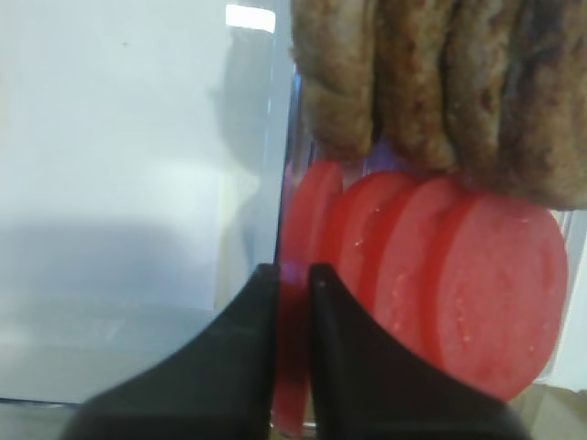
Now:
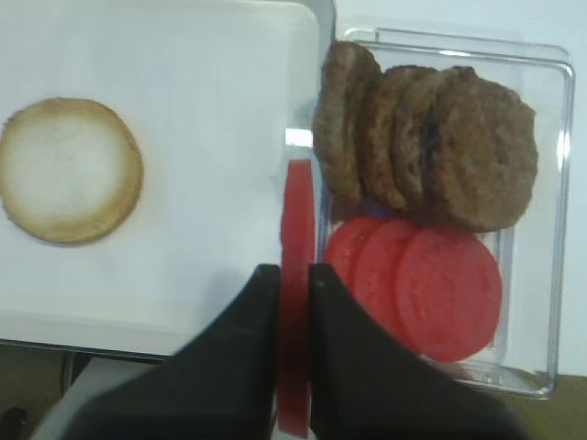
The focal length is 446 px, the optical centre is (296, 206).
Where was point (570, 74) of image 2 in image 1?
out of view
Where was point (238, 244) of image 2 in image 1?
[157, 206]
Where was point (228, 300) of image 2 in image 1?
[144, 294]
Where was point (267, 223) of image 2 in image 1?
[205, 172]
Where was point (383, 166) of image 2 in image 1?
[429, 90]
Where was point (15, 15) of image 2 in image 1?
out of view
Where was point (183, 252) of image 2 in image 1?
[62, 218]
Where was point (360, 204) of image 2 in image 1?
[372, 158]
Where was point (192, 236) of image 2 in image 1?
[75, 193]
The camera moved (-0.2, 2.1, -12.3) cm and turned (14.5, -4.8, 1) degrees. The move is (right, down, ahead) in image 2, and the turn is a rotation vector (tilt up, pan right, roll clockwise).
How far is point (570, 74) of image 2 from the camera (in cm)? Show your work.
Match in image 1: out of view, so can't triangulate
Depth by eye ≈ 25.9 cm
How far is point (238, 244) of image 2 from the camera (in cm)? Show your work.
Match in image 1: (157, 206)
Lens distortion: small
With the camera's turn undone = (157, 206) rotated by (-14.5, 4.8, -1) degrees = (194, 322)
Shift in y = 322 - 244 = 78 px
Pixels from centre = 322 - 206 = 116 px
Depth = (focal length · move down - pixels from centre · move ahead) / shift = (446 · 2.1 - 116 · (-12.3)) / 78 = (936.6 - (-1426.8)) / 78 = 2363.4 / 78 = 30.3 cm
